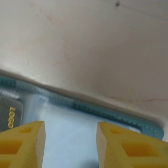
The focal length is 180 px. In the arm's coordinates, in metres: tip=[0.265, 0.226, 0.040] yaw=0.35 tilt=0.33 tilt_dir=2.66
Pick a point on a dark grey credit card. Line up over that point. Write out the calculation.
Dark grey credit card: pixel (7, 115)
Going straight down, the gripper lands at: (79, 107)
Error right in the picture ≈ -0.050 m
Error up in the picture ≈ -0.008 m
Picture right, in the arm's axes = (cos(yaw), sin(yaw)) = (cos(0.35), sin(0.35)) = (0.939, 0.343)
Picture up, in the arm's axes = (-sin(yaw), cos(yaw)) = (-0.343, 0.939)
Move = error right · picture right + error up · picture up = -0.050 · (0.939, 0.343) + (-0.008) · (-0.343, 0.939) = (-0.044, -0.025) m
Target = tip + move = (0.265, 0.226) + (-0.044, -0.025) = (0.221, 0.201) m
Length of the move = √((-0.044)² + (-0.025)²) = 0.051 m
Already lined up (within 0.02 m)? 0.051 ≥ 0.02, so no
